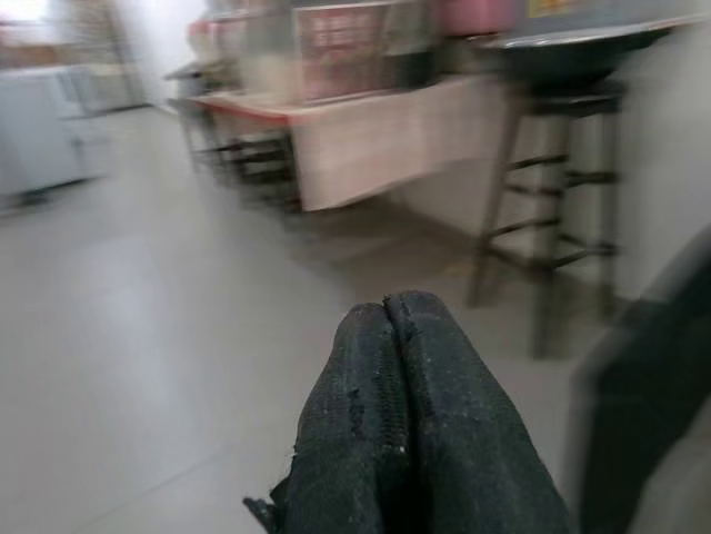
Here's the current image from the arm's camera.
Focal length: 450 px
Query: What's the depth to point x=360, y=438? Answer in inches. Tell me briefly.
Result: Roughly 2.4 inches from the viewpoint.
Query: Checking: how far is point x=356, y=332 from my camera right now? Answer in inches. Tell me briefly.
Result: That's 3.2 inches.
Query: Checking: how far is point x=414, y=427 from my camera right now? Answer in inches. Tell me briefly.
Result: Depth: 2.5 inches.
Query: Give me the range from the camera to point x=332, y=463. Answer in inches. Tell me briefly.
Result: It's 2.4 inches away.
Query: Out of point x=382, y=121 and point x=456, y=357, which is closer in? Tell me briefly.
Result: Point x=456, y=357 is nearer the lens.
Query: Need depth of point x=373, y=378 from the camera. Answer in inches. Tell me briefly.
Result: Around 2.8 inches.
